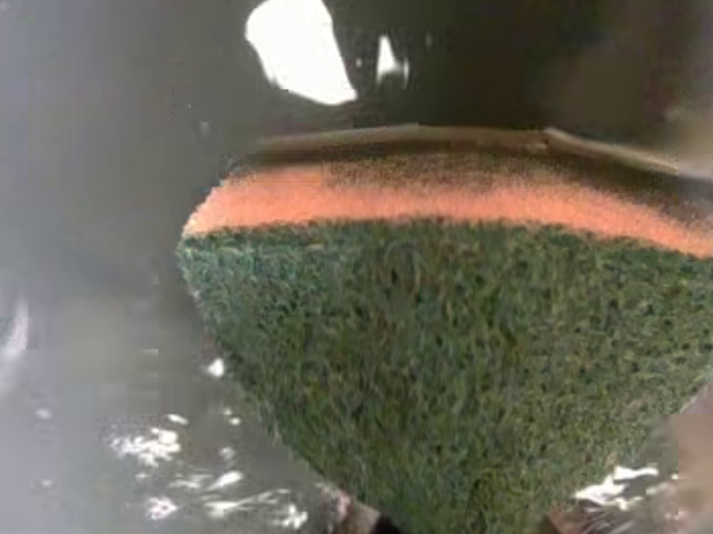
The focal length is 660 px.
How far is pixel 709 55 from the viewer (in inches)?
2.73

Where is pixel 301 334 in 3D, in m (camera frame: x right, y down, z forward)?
(-0.005, 0.007, 0.069)

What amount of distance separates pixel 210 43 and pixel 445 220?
35 millimetres

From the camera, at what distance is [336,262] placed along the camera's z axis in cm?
6.5

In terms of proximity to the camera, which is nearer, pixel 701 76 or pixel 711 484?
pixel 701 76

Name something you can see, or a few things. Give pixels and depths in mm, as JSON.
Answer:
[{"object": "green scouring sponge", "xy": [462, 352], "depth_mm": 64}]

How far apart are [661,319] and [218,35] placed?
5.6 cm

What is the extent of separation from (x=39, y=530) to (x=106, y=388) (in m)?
0.032

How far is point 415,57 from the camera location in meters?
0.073

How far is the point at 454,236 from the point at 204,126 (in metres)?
0.035

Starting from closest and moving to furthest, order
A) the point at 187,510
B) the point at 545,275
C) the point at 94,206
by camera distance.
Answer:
1. the point at 545,275
2. the point at 94,206
3. the point at 187,510

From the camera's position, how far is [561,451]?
2.62 inches

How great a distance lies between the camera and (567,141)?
0.243 ft

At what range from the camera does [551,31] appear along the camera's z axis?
7.0 cm

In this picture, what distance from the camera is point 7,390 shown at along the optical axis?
0.323 feet

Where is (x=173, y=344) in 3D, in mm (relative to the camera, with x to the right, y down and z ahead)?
(-24, 11, 93)

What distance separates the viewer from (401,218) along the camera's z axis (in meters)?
0.063
